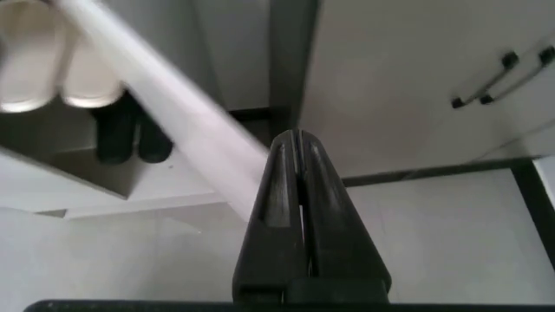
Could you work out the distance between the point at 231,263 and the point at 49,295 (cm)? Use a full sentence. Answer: Between the point at 231,263 and the point at 49,295, the distance is 50.1 centimetres.
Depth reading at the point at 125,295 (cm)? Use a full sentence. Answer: Measured from the camera, the point at 125,295 is 78.4 centimetres away.
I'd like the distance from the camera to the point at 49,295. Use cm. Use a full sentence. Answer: As far as I can tell, the point at 49,295 is 77.8 centimetres from the camera.
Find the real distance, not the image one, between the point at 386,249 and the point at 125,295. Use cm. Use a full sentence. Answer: The distance from the point at 386,249 to the point at 125,295 is 75.4 centimetres.
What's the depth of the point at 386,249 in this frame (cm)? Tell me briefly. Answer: The point at 386,249 sits 83.8 centimetres from the camera.
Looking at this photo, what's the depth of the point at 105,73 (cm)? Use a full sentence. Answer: The distance between the lens and the point at 105,73 is 39.3 centimetres.
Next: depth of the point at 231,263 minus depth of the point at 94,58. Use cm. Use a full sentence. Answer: The front-to-back separation from the point at 94,58 back to the point at 231,263 is 40.8 centimetres.
